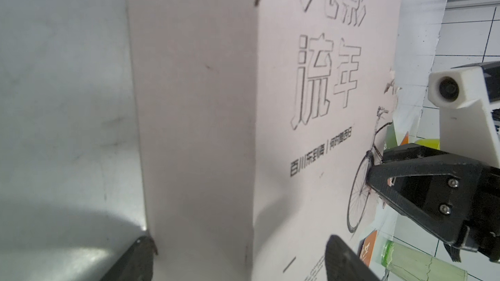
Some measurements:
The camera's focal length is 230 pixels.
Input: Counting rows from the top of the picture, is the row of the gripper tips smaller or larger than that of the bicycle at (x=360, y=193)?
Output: The row number is larger for the gripper tips.
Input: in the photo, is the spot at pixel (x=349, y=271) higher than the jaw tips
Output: No.
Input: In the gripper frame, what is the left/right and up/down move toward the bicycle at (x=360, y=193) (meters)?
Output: Go 0.105 m to the right and 0.053 m down.
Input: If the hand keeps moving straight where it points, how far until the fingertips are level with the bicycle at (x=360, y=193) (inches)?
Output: It's 3.2 in.
